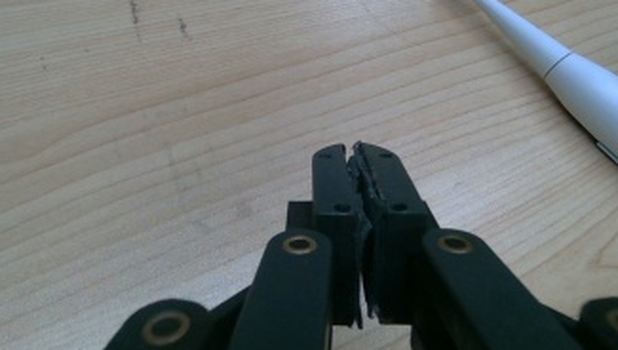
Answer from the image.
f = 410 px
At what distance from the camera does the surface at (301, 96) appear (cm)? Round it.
18
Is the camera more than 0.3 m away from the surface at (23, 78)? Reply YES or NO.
NO
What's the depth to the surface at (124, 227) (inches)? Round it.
6
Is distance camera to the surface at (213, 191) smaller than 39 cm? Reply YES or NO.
YES
